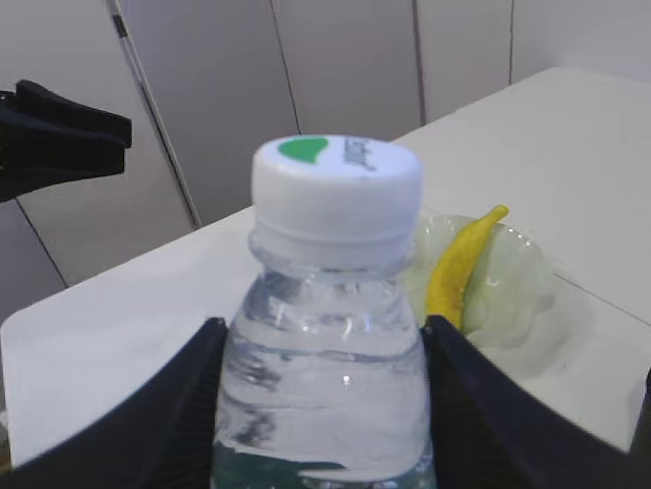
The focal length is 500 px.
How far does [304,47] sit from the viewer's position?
1.526 m

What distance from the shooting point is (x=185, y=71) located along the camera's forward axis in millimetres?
1372

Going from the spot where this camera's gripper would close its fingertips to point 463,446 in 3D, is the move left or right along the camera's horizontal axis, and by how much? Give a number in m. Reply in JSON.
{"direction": "right", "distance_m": 0.024}

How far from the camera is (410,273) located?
659 mm

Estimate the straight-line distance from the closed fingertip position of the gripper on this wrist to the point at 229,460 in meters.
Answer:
0.036

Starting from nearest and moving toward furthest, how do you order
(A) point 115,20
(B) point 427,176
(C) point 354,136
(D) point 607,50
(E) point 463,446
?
(E) point 463,446
(B) point 427,176
(D) point 607,50
(A) point 115,20
(C) point 354,136

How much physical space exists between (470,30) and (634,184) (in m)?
0.875

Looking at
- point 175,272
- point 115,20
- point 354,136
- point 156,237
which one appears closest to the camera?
point 175,272

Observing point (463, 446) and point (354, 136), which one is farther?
point (354, 136)

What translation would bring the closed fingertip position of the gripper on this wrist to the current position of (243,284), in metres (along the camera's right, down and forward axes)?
(-0.117, 0.059, 0.587)

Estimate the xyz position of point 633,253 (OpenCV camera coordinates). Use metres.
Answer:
(0.377, 0.034, 0.620)

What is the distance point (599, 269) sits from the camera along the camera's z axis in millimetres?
607

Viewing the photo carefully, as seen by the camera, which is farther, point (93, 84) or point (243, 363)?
point (93, 84)

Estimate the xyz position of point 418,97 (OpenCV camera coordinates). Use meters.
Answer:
(0.324, -0.454, 1.774)

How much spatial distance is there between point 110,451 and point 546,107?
44.08 inches

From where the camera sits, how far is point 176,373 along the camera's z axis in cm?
9.0

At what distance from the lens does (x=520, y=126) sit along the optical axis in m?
0.987

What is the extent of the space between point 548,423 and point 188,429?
56mm

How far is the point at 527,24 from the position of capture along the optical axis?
127.6 centimetres

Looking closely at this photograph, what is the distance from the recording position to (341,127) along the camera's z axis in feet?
5.561

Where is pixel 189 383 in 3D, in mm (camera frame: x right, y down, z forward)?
(-24, 27, 86)

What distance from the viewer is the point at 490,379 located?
8.7 cm

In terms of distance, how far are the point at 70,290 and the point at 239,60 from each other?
89.1 centimetres

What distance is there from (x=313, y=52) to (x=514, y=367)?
4.124ft

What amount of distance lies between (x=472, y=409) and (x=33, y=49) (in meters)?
1.342

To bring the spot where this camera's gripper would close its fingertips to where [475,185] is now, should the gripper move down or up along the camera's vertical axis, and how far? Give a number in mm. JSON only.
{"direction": "up", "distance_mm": 90}
